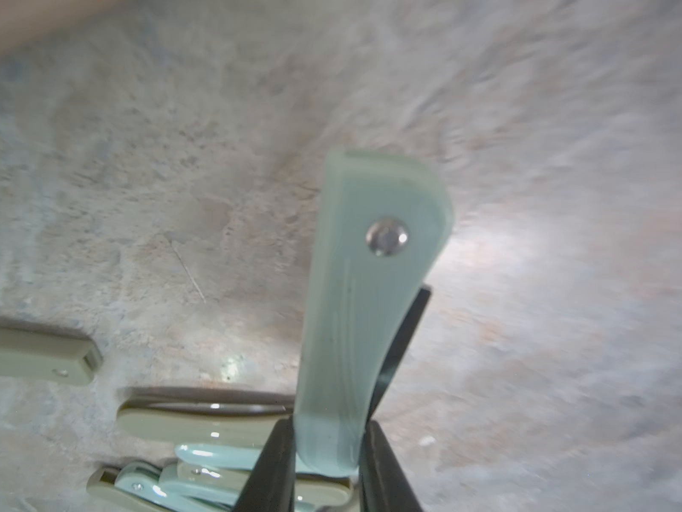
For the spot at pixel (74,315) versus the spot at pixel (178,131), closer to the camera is the spot at pixel (178,131).
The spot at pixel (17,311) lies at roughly 101 mm from the camera.
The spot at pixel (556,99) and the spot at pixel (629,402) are 132 mm apart.
